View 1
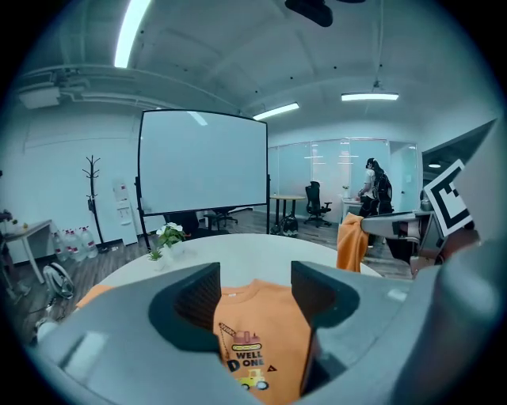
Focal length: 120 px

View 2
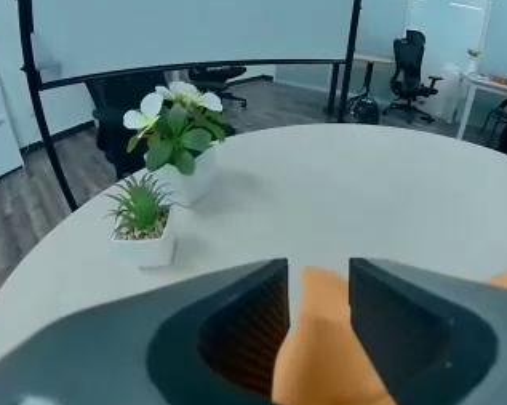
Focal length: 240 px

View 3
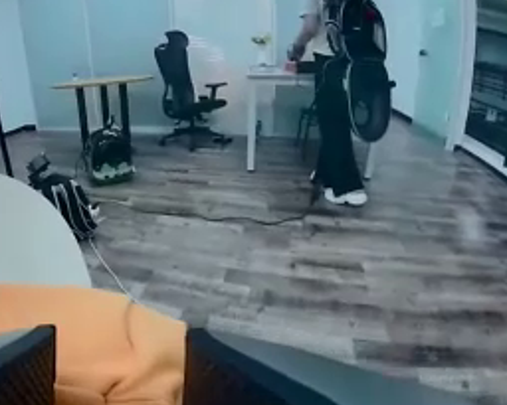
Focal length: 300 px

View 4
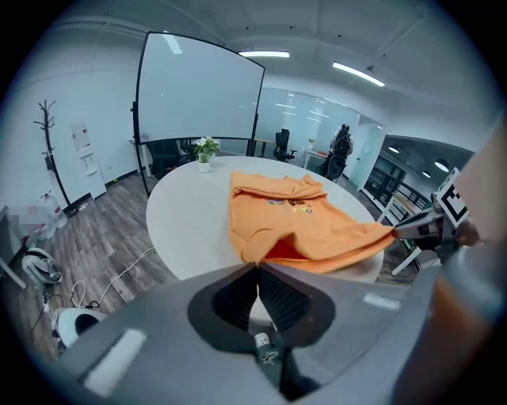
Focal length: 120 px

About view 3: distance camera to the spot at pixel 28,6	2.67 m
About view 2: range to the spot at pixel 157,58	0.65 m
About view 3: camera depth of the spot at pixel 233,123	3.37 m
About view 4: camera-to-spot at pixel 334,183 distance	0.71 m
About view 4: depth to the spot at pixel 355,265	0.22 m
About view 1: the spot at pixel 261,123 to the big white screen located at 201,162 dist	0.73 m
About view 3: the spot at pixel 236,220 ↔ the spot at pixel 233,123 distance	1.89 m
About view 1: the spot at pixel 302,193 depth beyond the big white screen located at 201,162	2.58 m
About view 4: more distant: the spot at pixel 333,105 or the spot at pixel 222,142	The spot at pixel 222,142
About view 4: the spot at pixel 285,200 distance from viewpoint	0.39 m
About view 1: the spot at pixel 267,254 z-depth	0.49 m
